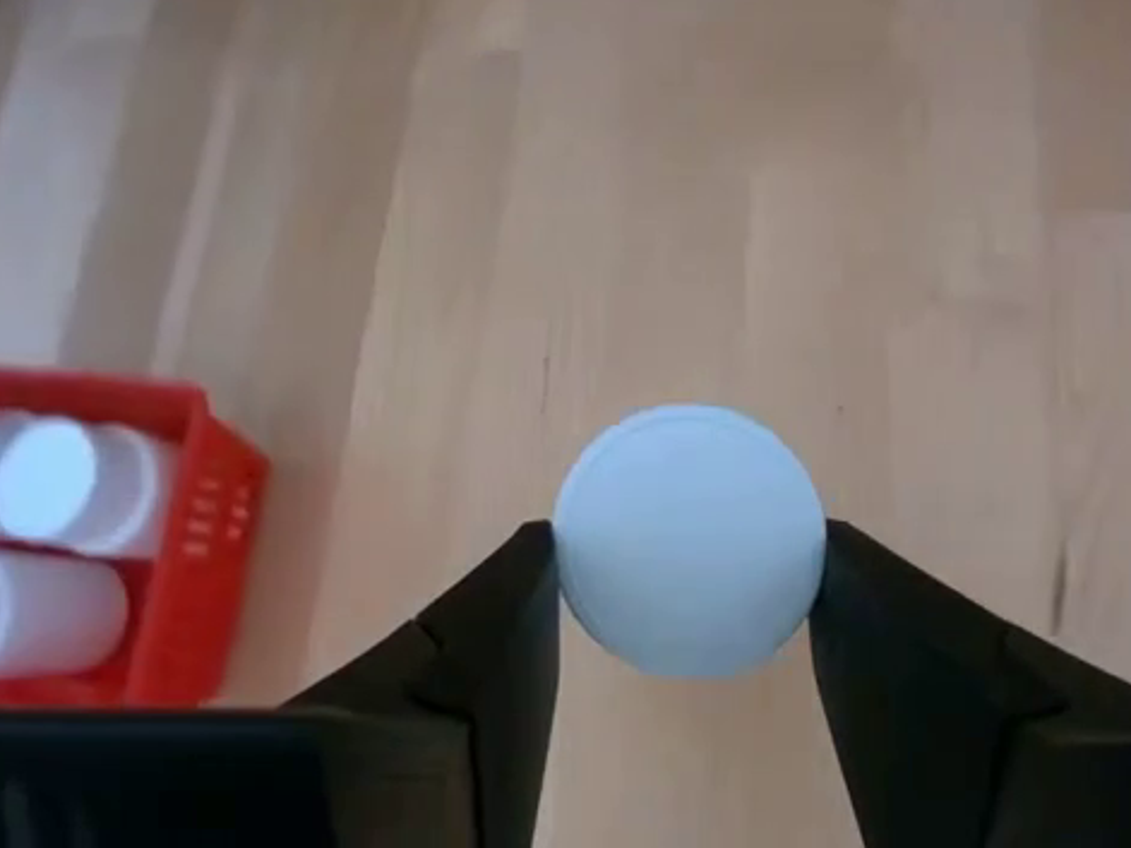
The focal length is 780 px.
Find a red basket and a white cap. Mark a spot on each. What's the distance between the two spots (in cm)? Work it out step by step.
Red basket: pixel (162, 671), depth ≈ 23.6 cm
White cap: pixel (690, 520), depth ≈ 9.8 cm
Offset across the image ≈ 15.7 cm
Depth offset = 23.6 - 9.8 = 13.8 cm
Straight-line distance = √(offset across the image² + depth offset²) = √(15.7² + 13.8²) = 20.9 cm
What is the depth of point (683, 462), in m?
0.100
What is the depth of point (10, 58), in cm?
36.8
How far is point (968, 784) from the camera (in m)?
0.062
